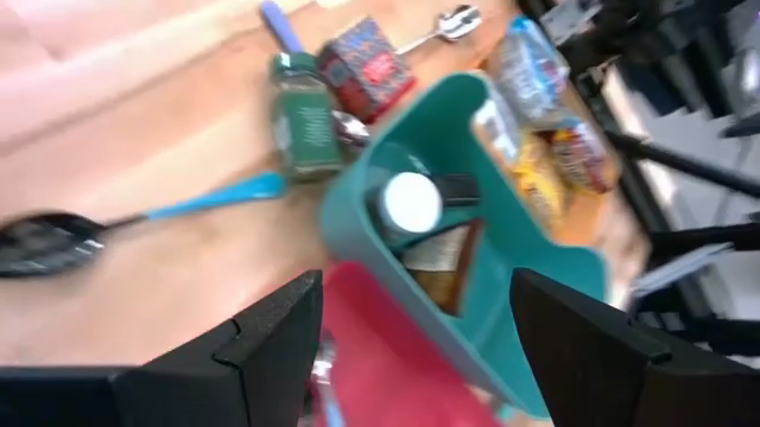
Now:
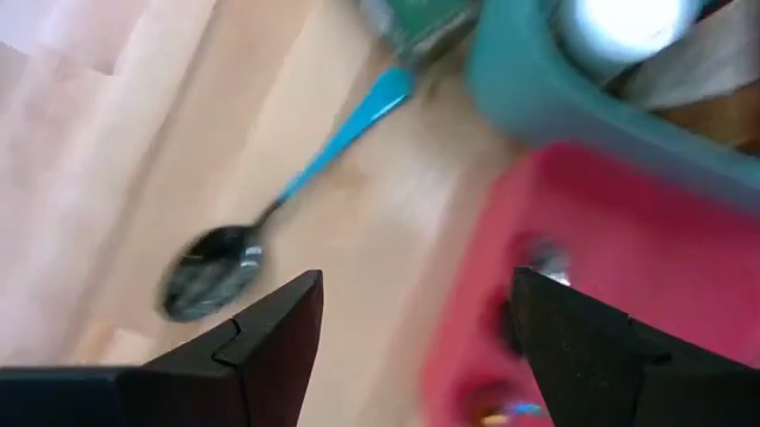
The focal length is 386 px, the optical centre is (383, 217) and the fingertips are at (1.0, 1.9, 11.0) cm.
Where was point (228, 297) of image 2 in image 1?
[54, 269]
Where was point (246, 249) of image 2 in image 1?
[89, 240]
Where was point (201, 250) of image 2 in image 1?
[51, 221]
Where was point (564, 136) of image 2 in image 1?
[360, 261]
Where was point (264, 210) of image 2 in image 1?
[119, 220]
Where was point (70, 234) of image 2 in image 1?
out of view
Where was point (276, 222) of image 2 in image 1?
[125, 232]
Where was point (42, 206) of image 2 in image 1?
out of view
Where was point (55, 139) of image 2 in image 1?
out of view
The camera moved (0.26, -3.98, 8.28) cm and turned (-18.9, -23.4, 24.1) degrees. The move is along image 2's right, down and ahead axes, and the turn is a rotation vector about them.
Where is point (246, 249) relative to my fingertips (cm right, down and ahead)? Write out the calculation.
In image 1: (89, 240)
Lens distortion: small
Corrected for the turn = (89, 240) rotated by (18.9, 23.4, -24.1) degrees = (289, 189)
Disparity in y = 189 - 249 = -60 px
Pixels from centre = 189 - 217 = -28 px
Depth = (focal length * move down - pixels from centre * move ahead) / disparity = (386 * (-3.98) - (-28) * 8.28) / (-60) = (-1536.28 - (-231.84)) / (-60) = -1304.44 / (-60) = 21.7 cm
Right of the camera = (x - centre x) * depth / focal length = (246 - 383) * 21.7 / 386 = -7.7 cm
Down from the camera = (y - centre y) * depth / focal length = (249 - 217) * 21.7 / 386 = 1.8 cm
From the fingertips = (right, down, depth) - fingertips = (-7.7, 1.8, 21.7) - (1.0, 1.9, 11.0) = (-8.7, -0.1, 10.7) cm
If I closed now, would that point be between the fingertips? no
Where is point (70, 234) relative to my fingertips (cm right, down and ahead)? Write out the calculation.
In image 1: out of view, so can't triangulate
Estimated depth ~ 22.6 cm
Right of the camera ~ -18.6 cm
Down from the camera ~ 1.0 cm
From the fingertips = (right, down, depth) - fingertips = (-18.6, 1.0, 22.6) - (1.0, 1.9, 11.0) = (-19.6, -0.9, 11.6) cm
If I closed now, would that point be between the fingertips? no
